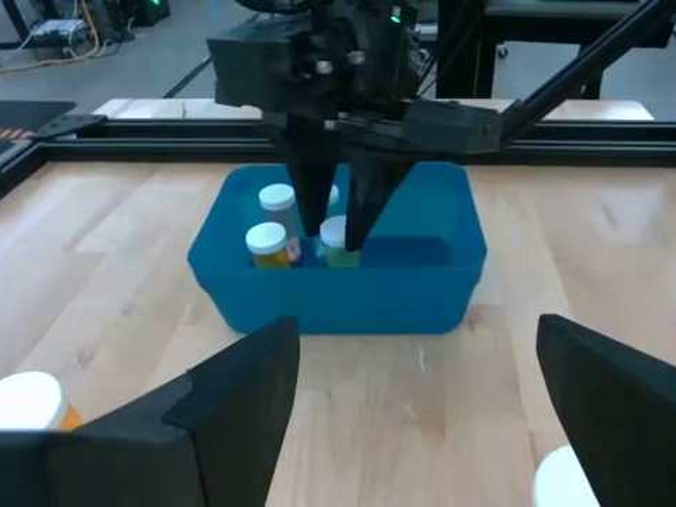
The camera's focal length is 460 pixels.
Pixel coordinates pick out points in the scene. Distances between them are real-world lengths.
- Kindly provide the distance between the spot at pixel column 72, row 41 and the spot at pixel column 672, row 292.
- 440.0 centimeters
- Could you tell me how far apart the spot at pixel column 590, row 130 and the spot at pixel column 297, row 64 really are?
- 39.9 centimeters
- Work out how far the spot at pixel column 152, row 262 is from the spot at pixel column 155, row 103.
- 36.3 centimeters
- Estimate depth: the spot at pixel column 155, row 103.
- 66.7 centimeters
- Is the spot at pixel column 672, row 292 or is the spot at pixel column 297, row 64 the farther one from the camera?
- the spot at pixel column 672, row 292
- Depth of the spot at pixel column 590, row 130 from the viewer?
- 47.5 centimeters
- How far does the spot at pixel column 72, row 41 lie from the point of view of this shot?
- 369.4 centimeters
